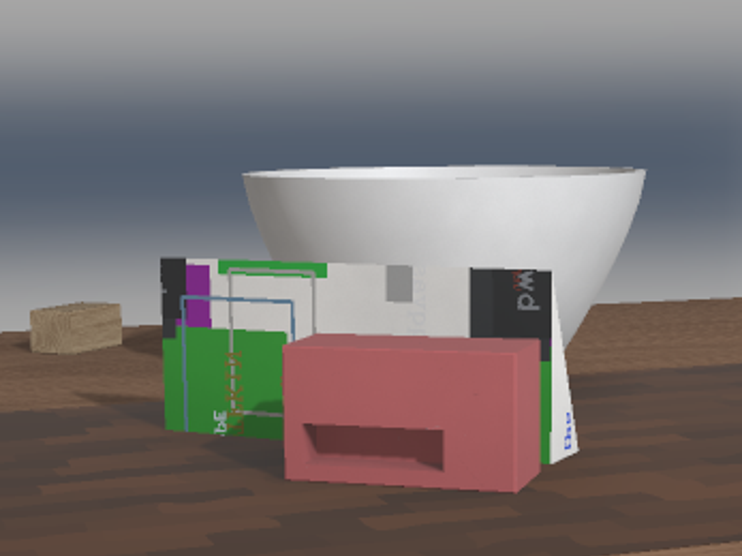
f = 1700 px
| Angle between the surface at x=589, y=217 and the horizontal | 71° |
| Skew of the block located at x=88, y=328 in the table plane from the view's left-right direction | 64° |
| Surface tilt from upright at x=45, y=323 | 1° |
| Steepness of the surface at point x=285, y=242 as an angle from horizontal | 67° |
